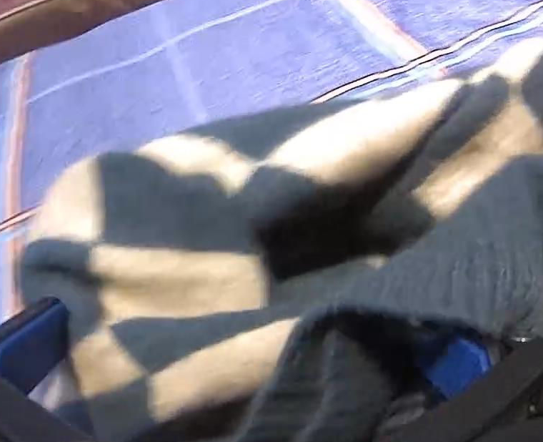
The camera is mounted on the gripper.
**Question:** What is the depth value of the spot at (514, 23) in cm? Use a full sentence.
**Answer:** The distance between the lens and the spot at (514, 23) is 36.0cm.

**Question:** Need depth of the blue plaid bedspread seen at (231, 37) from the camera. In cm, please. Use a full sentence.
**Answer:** The estimated depth of the blue plaid bedspread seen at (231, 37) from the camera is 42.6cm.

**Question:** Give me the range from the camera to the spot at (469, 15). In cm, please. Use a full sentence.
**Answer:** The distance between the lens and the spot at (469, 15) is 37.9cm.

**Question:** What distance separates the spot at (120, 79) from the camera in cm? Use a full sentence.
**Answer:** The camera sees the spot at (120, 79) at a depth of 42.4cm.

